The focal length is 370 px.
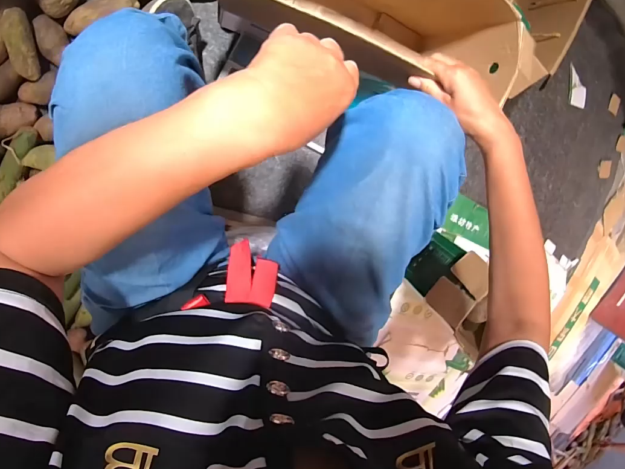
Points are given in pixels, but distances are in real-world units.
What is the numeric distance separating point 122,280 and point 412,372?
0.922 m

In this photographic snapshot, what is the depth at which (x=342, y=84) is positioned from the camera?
23.5 centimetres

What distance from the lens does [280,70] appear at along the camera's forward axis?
20.7 centimetres

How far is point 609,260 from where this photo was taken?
122.8cm

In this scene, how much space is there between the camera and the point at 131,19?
0.653 ft

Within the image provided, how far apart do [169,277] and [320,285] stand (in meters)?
0.165

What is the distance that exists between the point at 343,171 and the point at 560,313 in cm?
128.7

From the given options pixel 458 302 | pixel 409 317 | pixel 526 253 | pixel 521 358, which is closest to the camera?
pixel 521 358

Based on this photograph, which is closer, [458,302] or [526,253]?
[526,253]

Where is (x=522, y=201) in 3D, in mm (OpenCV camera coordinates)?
(216, -28, 337)

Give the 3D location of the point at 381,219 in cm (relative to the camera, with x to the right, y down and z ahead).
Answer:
(6.4, -1.4, 34.3)

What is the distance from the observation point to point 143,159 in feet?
0.623

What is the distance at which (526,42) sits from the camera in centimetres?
38.8

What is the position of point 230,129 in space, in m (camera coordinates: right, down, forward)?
(-0.045, -0.057, 0.196)

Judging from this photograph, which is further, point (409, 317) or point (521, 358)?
point (409, 317)

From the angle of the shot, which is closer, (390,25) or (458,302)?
(390,25)

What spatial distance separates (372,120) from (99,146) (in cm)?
24.2

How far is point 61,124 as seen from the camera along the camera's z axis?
0.640ft

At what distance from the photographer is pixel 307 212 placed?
41.7cm

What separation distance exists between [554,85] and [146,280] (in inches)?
42.17

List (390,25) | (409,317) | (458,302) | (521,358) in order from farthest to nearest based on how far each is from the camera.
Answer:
(409,317) > (458,302) > (390,25) > (521,358)

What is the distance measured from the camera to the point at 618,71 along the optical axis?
834mm

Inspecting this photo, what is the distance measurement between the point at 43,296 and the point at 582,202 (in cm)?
137.6
